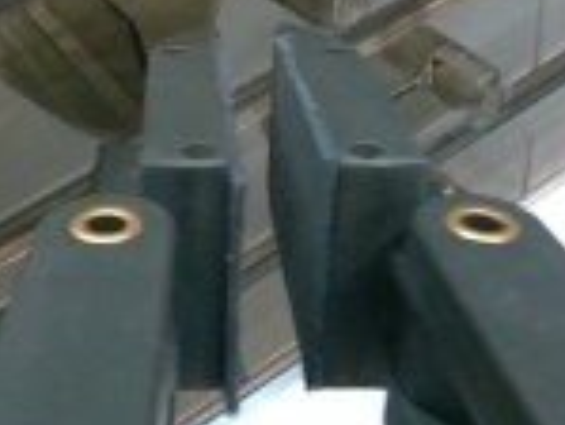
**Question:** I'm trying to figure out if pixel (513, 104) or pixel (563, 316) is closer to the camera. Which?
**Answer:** Pixel (563, 316).

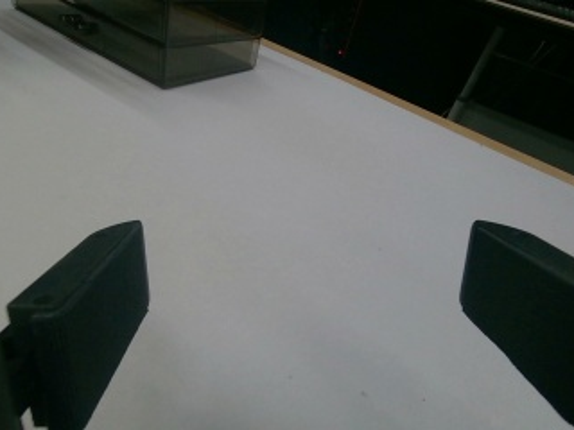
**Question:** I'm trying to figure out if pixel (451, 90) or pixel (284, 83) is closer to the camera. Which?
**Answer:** Pixel (284, 83).

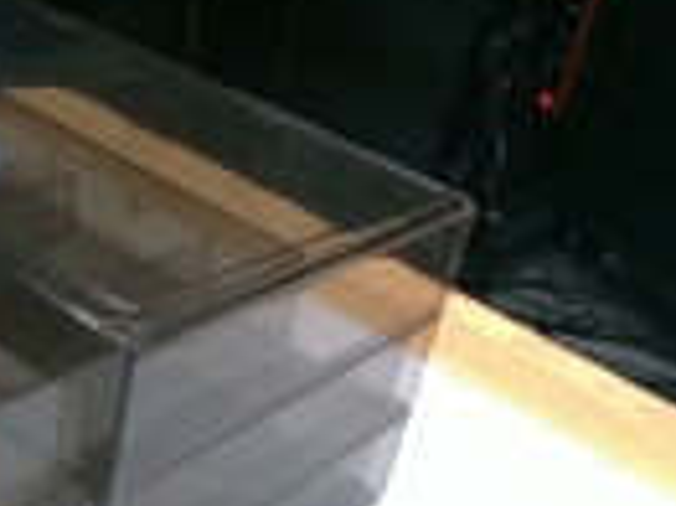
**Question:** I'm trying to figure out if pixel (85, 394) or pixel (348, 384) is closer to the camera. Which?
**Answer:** Pixel (85, 394).

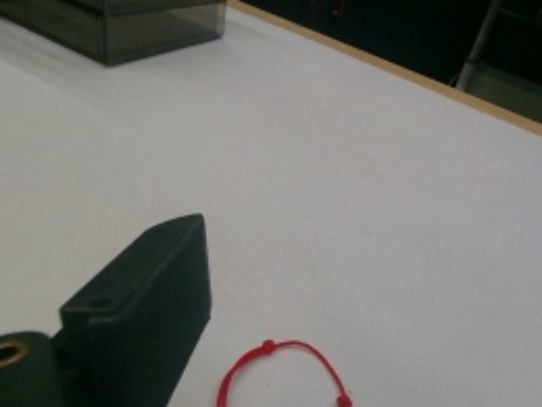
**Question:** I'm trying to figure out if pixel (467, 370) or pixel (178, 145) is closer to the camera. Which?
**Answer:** Pixel (467, 370).

